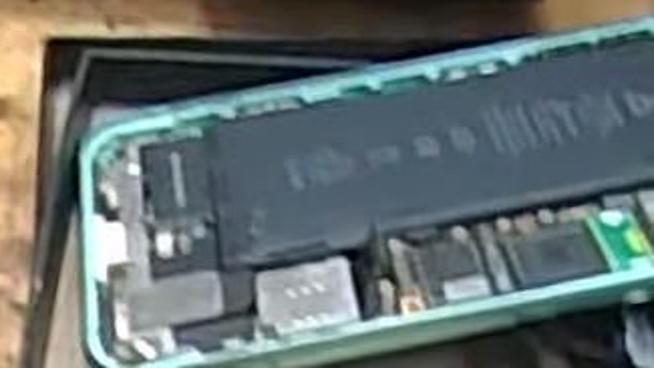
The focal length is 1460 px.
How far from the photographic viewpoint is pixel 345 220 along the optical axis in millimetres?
268

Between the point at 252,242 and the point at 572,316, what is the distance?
0.197ft

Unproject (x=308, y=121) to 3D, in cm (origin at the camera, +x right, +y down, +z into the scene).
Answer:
(-0.4, -1.3, 29.5)

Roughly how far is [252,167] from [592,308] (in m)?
0.073

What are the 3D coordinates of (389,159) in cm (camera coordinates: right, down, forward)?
(1.2, -0.5, 27.8)

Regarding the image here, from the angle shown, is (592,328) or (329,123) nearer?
(592,328)

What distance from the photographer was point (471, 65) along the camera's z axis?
0.974 ft

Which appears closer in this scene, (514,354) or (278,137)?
(514,354)

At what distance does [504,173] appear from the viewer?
0.269 metres

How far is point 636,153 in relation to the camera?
0.268m

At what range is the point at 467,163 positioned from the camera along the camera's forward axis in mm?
273

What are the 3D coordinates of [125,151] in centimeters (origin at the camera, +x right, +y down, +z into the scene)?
(-4.0, -0.6, 29.1)

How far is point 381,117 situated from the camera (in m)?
0.290

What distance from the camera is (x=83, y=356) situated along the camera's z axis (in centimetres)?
24.8

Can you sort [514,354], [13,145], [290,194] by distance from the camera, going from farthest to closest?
[13,145]
[290,194]
[514,354]

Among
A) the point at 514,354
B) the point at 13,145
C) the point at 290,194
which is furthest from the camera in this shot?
the point at 13,145

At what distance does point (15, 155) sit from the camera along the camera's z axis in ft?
1.056

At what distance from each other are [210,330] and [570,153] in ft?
0.241

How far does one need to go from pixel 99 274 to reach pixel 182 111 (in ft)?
0.150

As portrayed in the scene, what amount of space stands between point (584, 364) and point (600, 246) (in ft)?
0.073

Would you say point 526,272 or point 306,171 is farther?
point 306,171

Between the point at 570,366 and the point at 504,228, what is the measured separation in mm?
31

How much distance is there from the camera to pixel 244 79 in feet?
0.990
